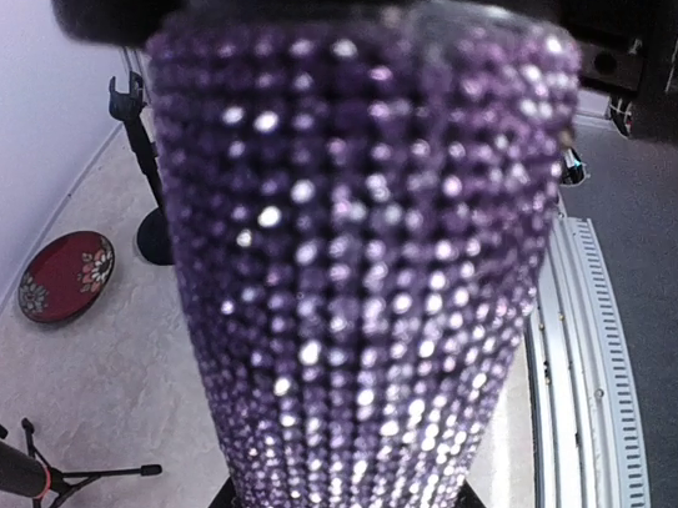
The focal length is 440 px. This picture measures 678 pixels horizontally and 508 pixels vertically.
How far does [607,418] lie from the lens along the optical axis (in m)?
0.395

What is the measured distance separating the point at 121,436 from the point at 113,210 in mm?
368

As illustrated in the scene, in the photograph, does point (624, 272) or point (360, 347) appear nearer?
point (360, 347)

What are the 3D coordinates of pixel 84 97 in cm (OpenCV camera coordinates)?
(-47.3, -29.5, 69.6)

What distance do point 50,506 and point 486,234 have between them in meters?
0.479

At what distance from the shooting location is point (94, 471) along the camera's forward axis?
0.375 meters

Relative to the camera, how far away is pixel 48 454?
381mm

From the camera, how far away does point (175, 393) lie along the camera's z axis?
1.435 feet

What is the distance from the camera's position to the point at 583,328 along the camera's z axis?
470 millimetres

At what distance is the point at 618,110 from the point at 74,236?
3.304 feet

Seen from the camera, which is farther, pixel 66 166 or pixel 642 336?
pixel 66 166

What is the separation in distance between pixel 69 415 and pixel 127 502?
0.130 meters

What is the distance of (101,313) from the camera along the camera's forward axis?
504mm

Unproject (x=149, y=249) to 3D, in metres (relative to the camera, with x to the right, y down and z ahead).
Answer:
(-0.256, -0.008, 0.561)

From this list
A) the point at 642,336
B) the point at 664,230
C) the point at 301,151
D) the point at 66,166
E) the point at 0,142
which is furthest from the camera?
the point at 66,166

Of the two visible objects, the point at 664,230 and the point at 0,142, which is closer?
the point at 0,142

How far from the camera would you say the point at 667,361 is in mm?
429

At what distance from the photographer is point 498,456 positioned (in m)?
0.384

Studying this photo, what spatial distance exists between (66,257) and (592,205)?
0.795 metres

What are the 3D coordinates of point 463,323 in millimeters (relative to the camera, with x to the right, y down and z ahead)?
(14, 8, 48)

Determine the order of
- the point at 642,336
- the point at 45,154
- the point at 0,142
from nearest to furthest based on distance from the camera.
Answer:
the point at 642,336, the point at 0,142, the point at 45,154

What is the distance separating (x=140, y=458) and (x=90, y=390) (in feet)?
0.361

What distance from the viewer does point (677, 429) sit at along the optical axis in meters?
0.372
